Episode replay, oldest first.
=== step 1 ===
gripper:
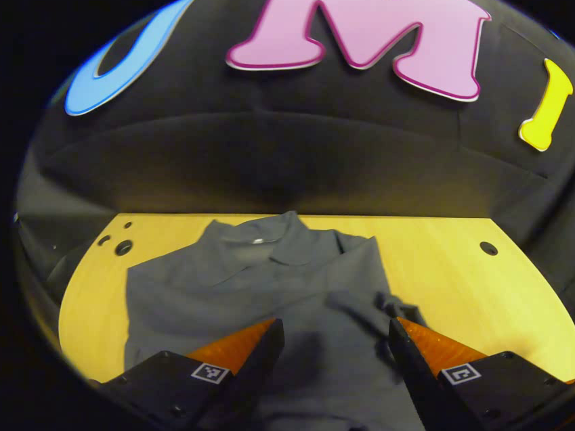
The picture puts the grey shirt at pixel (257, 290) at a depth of 0.30 meters.
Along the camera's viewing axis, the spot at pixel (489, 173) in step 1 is 0.29 meters out.
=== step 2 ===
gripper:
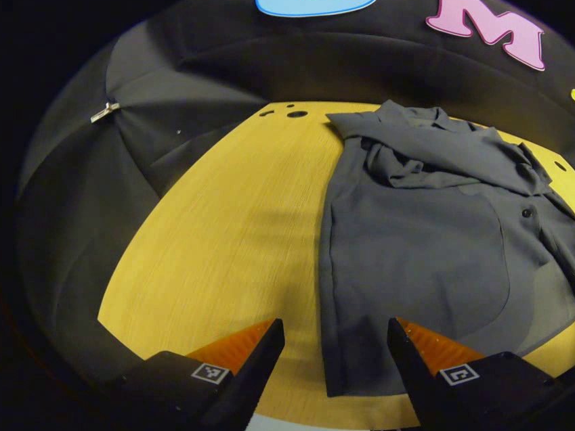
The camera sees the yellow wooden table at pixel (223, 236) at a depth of 0.25 meters.
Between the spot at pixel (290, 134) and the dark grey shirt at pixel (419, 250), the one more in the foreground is the dark grey shirt at pixel (419, 250).
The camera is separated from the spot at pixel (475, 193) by 0.22 meters.
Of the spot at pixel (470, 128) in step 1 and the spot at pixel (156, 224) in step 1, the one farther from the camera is the spot at pixel (156, 224) in step 1.
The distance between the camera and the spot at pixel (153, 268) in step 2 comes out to 0.24 meters.
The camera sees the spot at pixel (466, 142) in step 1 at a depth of 0.25 meters.
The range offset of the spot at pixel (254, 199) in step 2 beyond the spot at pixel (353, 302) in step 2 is 0.13 meters.
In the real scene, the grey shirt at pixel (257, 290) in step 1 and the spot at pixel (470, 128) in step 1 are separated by 0.45 meters, point to point.
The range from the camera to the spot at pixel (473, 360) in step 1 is 0.05 meters.
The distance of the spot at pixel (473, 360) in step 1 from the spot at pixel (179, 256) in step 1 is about 0.42 meters.
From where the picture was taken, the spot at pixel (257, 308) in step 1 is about 0.27 meters away.
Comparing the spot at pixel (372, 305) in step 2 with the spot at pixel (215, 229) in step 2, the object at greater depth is the spot at pixel (215, 229) in step 2.
